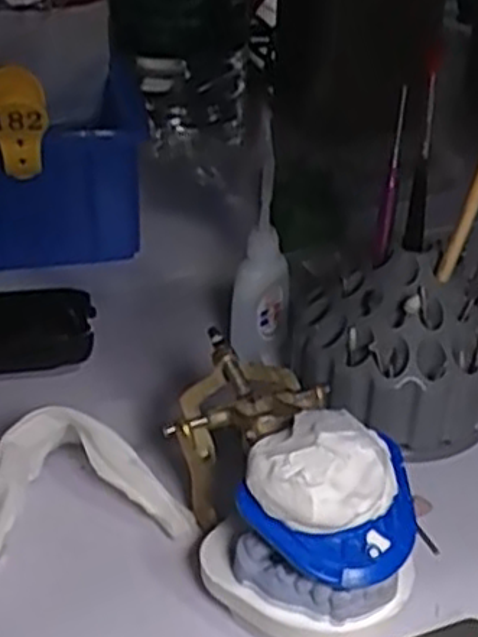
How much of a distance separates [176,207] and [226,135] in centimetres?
10.0

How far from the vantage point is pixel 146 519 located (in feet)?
1.223

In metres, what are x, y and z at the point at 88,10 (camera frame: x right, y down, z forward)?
(-0.097, -0.199, 0.592)

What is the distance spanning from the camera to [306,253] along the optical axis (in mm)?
539

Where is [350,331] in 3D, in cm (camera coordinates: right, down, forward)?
(5.0, 0.6, 40.0)

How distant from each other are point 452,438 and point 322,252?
17.5 centimetres

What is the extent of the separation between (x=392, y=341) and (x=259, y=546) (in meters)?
0.125

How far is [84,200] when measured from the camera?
0.532 meters

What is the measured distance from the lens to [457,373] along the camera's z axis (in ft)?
1.279

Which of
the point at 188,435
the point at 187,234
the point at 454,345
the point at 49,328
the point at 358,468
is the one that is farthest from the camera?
the point at 187,234

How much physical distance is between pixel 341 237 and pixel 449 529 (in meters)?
0.234

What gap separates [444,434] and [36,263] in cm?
27.9

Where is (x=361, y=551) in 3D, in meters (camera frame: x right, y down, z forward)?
(0.042, 0.080, 0.298)

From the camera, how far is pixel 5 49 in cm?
52.2

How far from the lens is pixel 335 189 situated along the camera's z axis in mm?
568

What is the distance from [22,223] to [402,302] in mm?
254

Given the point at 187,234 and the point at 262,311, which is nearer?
the point at 262,311

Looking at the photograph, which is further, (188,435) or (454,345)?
(454,345)

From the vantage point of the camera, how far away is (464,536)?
0.375 meters

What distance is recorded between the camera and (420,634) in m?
0.328

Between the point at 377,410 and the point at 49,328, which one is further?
the point at 49,328

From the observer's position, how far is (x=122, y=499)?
377mm

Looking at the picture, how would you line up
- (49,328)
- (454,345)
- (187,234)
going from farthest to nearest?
(187,234) > (49,328) > (454,345)
